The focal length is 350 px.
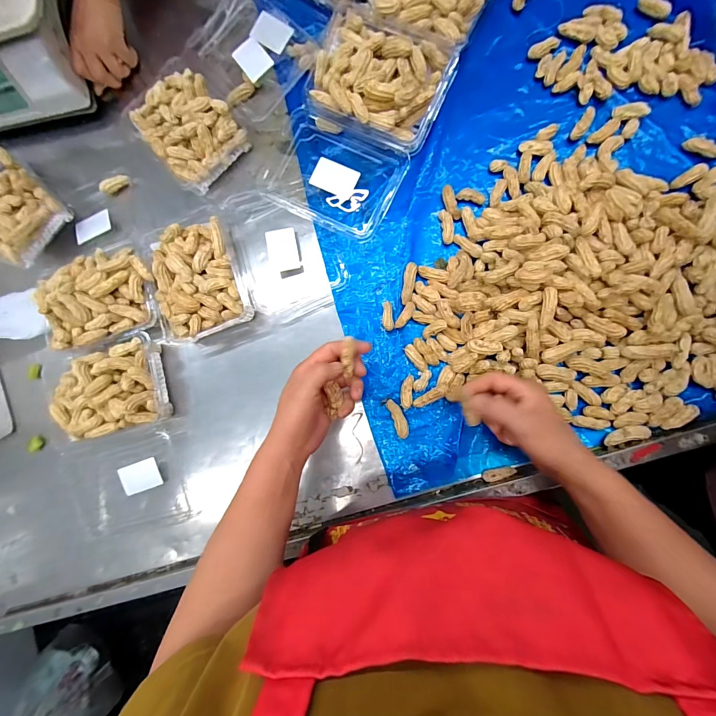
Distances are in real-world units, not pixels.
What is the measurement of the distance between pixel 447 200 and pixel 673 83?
294 millimetres

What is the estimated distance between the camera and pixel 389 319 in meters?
0.441

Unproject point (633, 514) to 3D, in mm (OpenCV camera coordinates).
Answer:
(225, 128, 284)

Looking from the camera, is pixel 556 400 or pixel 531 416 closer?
pixel 531 416

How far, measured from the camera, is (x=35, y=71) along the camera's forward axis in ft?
1.602

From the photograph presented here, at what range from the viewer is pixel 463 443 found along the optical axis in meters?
0.428

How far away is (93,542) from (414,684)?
0.511 m

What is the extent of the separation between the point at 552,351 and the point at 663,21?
1.436ft

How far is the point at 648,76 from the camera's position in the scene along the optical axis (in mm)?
425

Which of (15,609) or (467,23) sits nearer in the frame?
(467,23)

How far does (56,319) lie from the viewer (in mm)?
468

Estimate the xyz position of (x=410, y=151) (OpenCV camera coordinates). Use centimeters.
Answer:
(7.0, -27.2, 46.0)

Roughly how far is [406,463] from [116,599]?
0.421m

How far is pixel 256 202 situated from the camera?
484 millimetres

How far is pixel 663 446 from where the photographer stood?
378 millimetres

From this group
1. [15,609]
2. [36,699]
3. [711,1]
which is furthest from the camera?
[36,699]

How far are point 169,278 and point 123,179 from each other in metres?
0.202

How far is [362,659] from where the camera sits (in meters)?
0.173

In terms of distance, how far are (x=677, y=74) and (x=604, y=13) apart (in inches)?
4.81

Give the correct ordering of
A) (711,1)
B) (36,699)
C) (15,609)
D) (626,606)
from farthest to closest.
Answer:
(36,699) > (15,609) > (711,1) > (626,606)

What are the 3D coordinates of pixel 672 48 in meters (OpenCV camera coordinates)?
(0.383, -0.376, 0.422)

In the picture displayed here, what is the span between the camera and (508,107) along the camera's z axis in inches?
18.15
